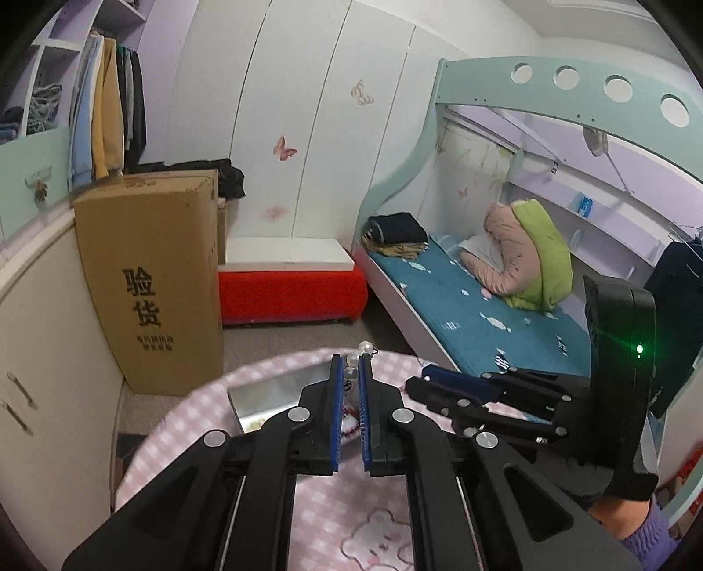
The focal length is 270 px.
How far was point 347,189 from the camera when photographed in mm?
1480

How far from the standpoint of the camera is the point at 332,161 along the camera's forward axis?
1.354 m

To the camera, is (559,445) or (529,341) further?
(529,341)

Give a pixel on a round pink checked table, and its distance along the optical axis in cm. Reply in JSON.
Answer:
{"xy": [343, 518], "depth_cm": 20.0}

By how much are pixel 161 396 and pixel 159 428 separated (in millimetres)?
957

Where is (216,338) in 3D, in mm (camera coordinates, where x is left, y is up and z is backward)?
(520, -166, -933)

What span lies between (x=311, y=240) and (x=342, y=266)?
12.11 inches

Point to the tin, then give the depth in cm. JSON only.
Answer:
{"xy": [268, 390], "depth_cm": 26.5}

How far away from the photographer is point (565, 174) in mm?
1333

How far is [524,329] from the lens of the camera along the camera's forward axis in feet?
3.761

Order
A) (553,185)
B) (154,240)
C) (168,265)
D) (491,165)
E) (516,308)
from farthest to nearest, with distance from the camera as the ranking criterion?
(491,165)
(553,185)
(516,308)
(168,265)
(154,240)

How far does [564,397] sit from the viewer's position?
0.124 meters

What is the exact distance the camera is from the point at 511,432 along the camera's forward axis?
0.107 meters

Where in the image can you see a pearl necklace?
(366, 348)

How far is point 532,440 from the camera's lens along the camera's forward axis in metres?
0.099

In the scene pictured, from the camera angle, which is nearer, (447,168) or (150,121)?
(150,121)

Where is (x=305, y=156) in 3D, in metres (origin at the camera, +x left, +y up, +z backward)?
(0.253, 0.728, -1.289)

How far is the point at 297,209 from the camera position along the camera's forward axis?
57.15 inches

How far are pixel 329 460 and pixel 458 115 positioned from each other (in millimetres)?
1868

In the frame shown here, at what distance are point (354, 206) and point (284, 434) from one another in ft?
5.198
